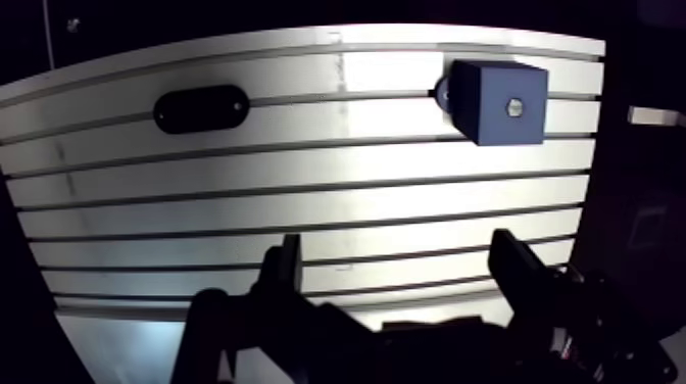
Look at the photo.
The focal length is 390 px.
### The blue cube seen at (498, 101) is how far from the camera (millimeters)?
327 mm

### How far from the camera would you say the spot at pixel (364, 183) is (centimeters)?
43.9 cm

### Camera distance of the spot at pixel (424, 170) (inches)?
16.9 in

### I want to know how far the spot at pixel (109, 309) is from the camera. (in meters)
0.500 m

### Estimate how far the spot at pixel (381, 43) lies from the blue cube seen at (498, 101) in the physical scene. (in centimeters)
12.9 cm

